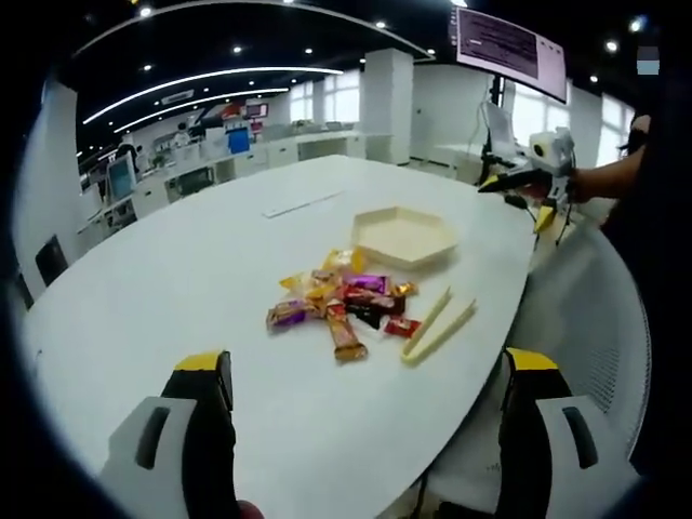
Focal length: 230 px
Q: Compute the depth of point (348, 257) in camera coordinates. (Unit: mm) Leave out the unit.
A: 369
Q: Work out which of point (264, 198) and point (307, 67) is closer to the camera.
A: point (264, 198)
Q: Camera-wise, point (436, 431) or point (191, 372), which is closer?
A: point (191, 372)
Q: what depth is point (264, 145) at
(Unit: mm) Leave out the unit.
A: 2101
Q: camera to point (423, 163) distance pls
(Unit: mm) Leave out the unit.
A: 4522
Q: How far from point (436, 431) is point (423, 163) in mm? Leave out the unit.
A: 5008
